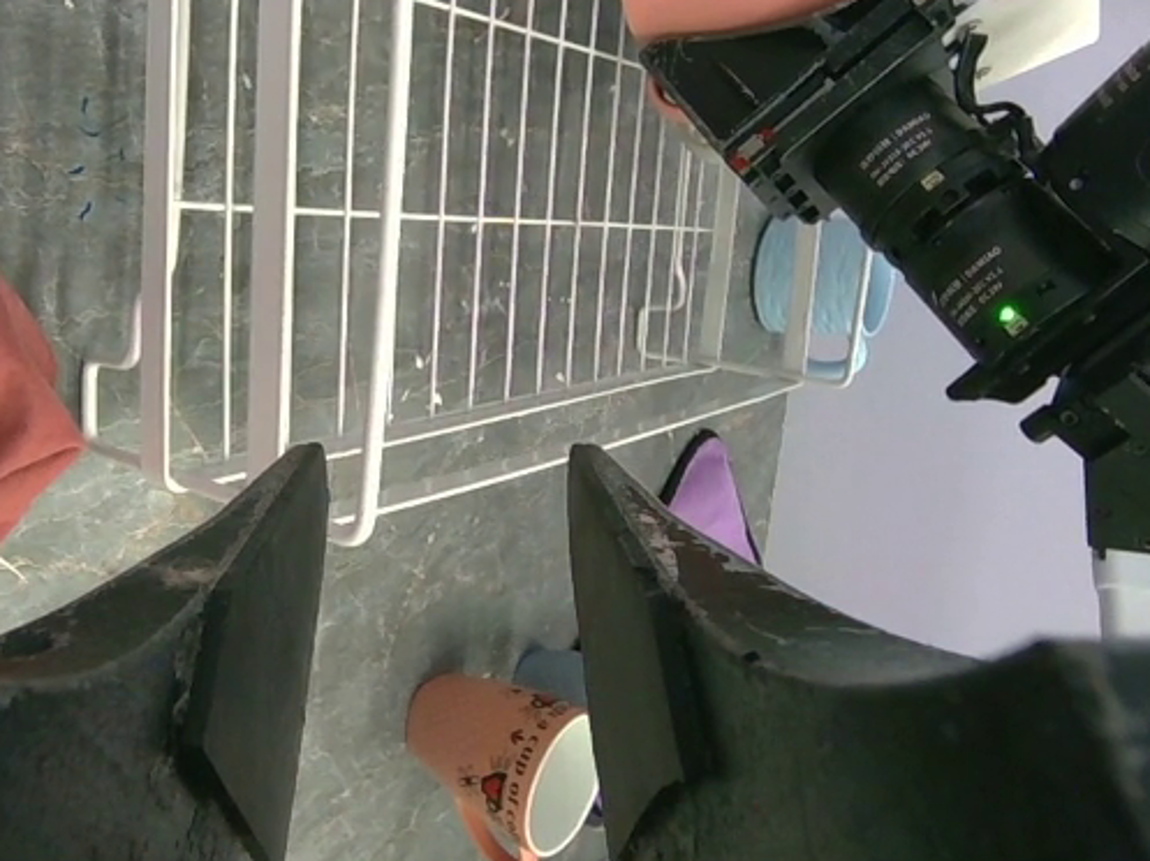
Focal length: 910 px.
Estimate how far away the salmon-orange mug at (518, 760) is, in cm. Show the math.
Physical span ~ 9.3 cm
Edge pixels: (460, 674), (570, 837)
Apparent span = sqrt((570 - 460)**2 + (837 - 674)**2) = 197 px
Depth = focal length * physical span / apparent span = 910 * 9.3 / 197 = 43.0 cm
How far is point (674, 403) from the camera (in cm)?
66.2
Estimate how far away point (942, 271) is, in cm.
31.7
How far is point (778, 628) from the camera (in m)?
0.076
